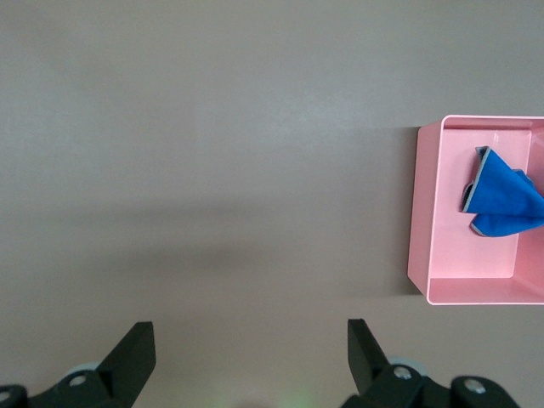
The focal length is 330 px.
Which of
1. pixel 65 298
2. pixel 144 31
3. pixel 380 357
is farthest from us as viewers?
pixel 65 298

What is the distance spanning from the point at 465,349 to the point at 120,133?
824 mm

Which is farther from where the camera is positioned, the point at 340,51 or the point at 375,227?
the point at 375,227

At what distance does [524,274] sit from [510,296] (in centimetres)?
8.9

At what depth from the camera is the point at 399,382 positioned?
99 millimetres

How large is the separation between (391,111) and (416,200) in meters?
0.17

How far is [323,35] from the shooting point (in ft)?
1.93

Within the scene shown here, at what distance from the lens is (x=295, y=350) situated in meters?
0.68

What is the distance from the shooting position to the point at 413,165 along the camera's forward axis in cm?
63.0

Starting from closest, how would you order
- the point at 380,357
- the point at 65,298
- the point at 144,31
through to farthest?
the point at 380,357 → the point at 144,31 → the point at 65,298

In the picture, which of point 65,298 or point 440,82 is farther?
point 65,298

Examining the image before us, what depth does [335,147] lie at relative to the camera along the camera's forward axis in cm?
62.1

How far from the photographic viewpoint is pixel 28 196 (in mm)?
621

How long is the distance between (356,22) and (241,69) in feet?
0.73

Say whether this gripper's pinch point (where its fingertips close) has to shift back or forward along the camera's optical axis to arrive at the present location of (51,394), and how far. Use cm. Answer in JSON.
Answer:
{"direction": "back", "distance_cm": 6.4}

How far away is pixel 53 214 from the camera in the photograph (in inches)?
24.68

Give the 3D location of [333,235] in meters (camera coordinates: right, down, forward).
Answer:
(0.117, 0.058, 0.647)

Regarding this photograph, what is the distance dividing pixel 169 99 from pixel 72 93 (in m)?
0.18

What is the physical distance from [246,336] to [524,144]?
0.67m

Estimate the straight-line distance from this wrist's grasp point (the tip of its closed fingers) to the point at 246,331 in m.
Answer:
0.55

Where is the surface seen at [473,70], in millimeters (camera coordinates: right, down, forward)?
(371, -251, 605)

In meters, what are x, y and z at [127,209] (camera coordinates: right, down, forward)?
(-0.282, 0.008, 0.629)

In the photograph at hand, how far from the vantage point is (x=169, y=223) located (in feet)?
2.08

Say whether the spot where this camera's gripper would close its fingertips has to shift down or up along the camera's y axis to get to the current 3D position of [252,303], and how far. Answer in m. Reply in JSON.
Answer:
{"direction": "down", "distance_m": 0.138}

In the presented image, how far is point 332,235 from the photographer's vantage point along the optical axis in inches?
25.46

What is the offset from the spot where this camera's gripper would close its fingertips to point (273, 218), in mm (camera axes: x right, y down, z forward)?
(9, -34, 475)

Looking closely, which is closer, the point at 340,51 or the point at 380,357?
the point at 380,357
